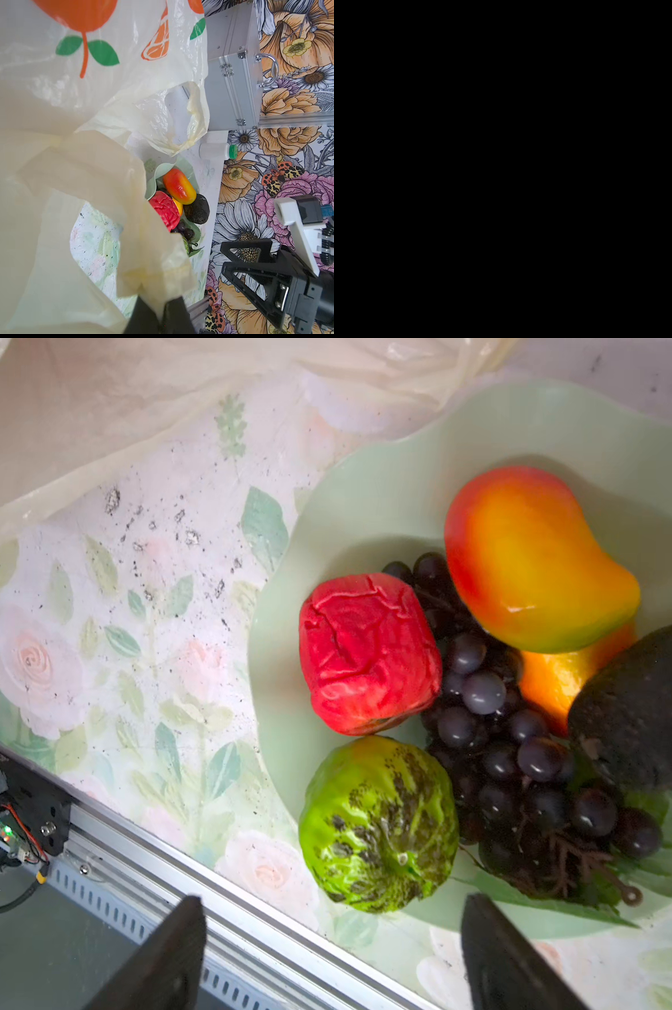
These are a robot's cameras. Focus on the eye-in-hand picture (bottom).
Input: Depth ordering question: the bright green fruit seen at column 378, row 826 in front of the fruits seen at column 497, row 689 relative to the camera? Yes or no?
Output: Yes.
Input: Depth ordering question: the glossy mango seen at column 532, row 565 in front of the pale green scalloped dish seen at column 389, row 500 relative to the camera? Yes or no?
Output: Yes.
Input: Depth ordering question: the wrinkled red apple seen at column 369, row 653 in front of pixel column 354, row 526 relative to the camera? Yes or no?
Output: Yes.
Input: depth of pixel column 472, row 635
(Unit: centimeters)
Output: 17.7 centimeters.
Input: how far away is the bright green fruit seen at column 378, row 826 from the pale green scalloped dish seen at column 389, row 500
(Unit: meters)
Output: 0.134 meters.
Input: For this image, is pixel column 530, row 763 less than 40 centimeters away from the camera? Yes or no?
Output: Yes.
